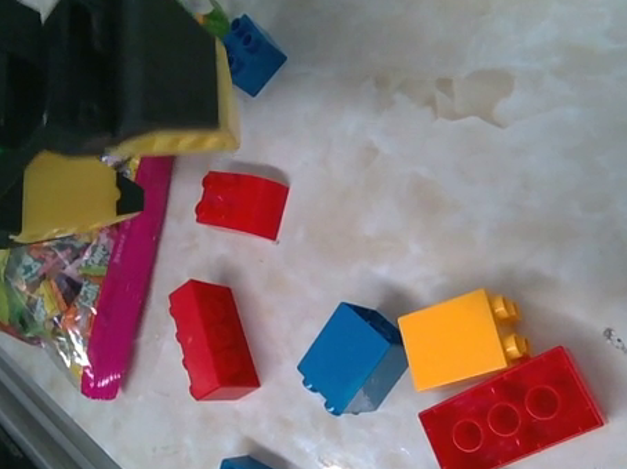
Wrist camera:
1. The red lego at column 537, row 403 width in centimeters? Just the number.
3.1
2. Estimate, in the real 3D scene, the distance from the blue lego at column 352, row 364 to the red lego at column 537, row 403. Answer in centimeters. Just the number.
7.6
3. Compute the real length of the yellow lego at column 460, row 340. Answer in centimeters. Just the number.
4.6
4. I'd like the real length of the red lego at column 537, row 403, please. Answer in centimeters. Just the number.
6.3
